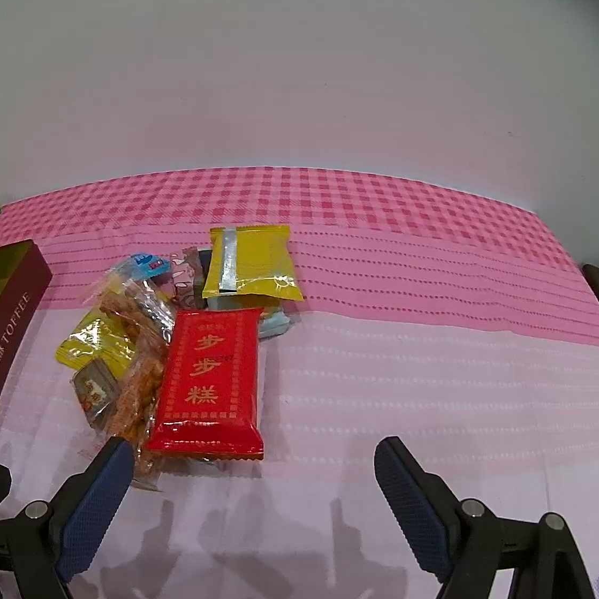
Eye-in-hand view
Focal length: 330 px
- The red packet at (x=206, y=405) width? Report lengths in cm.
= 5.5
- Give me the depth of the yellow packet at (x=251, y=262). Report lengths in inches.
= 9.9
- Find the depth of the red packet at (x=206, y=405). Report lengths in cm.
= 17.4
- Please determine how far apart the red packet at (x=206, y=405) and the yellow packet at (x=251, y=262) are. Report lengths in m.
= 0.125
